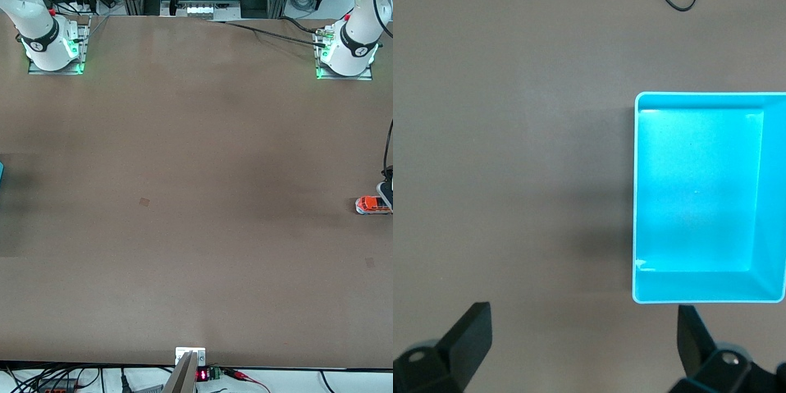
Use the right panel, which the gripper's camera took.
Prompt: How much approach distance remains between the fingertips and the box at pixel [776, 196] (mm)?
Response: It's 347 mm.

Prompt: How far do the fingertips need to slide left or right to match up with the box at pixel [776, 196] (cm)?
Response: That's 28.5 cm to the right.

